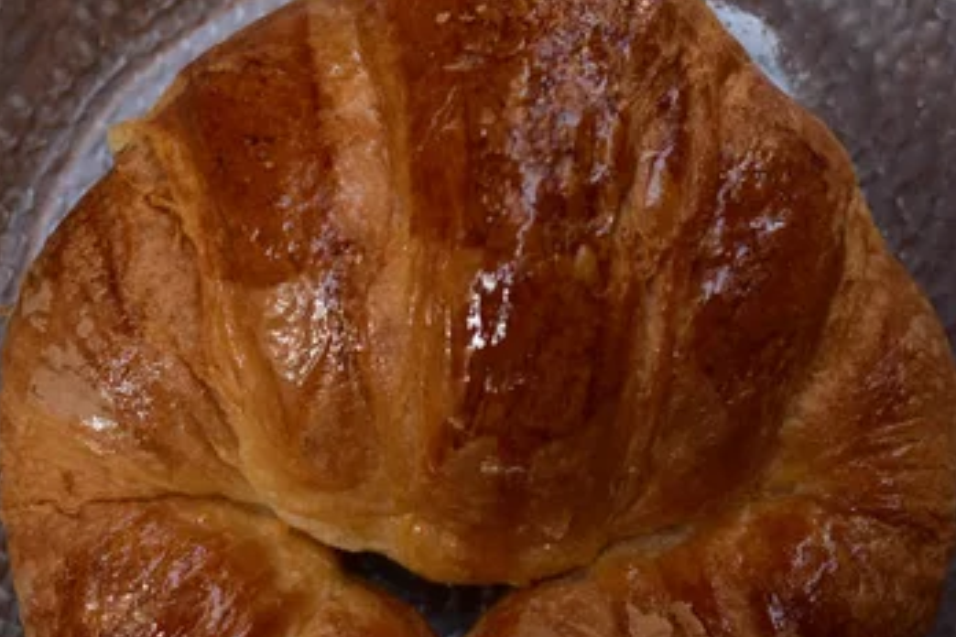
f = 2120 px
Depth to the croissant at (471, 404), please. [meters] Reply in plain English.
Roughly 0.294 m from the viewpoint.
